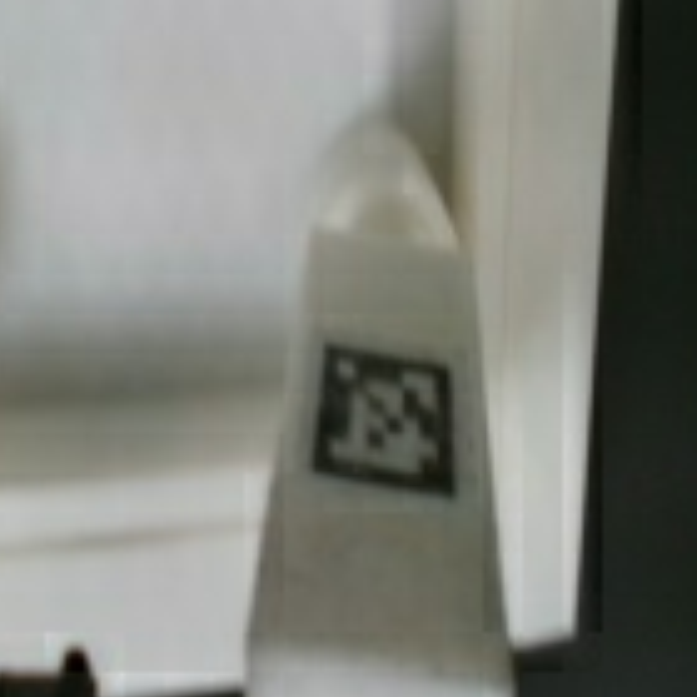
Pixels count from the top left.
Prompt: Need depth of point <47, 425> from the camera.
Response: 17.7 centimetres

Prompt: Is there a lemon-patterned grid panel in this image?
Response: No

Prompt: Work out how far point <211, 405> is from the camera's viewpoint.
Response: 18.2 centimetres

Prompt: Is a panel in the frame?
Response: Yes

